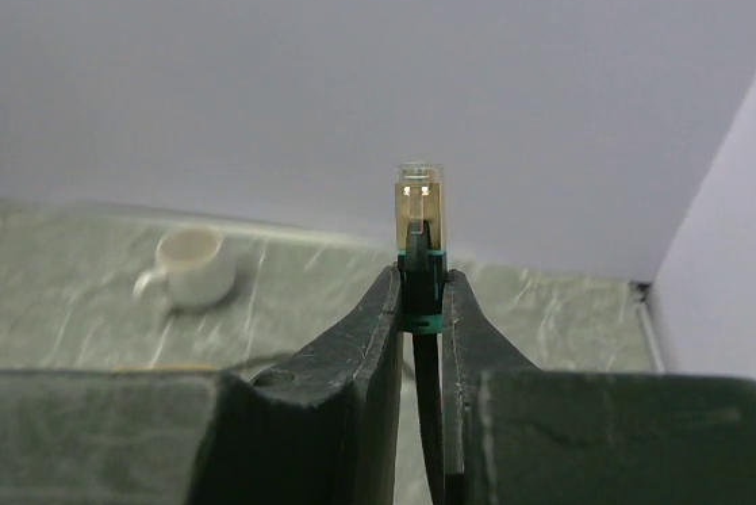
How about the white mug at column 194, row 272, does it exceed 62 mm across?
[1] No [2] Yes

2

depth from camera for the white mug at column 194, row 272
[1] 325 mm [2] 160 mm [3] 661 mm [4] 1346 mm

3

